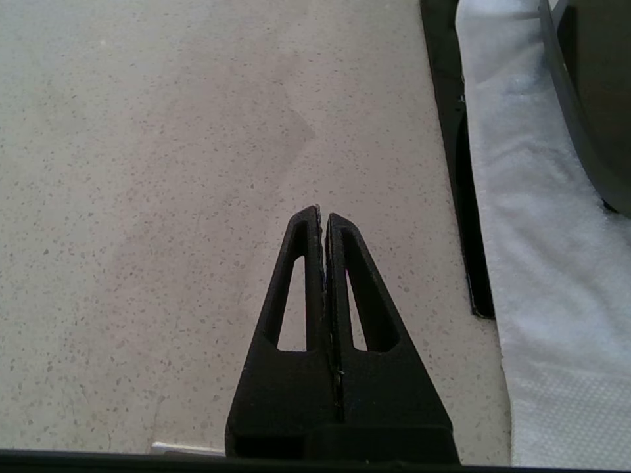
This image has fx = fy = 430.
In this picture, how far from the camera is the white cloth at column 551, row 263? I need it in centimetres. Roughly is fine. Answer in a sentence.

The white cloth at column 551, row 263 appears at a camera distance of 33 cm.

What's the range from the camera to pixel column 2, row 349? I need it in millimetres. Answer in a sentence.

In this image, the depth of pixel column 2, row 349 is roughly 260 mm.

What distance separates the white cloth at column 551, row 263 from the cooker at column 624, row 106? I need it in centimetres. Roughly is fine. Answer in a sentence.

The real-world distance between the white cloth at column 551, row 263 and the cooker at column 624, row 106 is approximately 13 cm.

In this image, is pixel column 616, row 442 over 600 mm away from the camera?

No.

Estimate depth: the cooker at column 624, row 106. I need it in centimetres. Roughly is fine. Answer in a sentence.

The cooker at column 624, row 106 sits 34 cm from the camera.

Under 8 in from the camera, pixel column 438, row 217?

No.

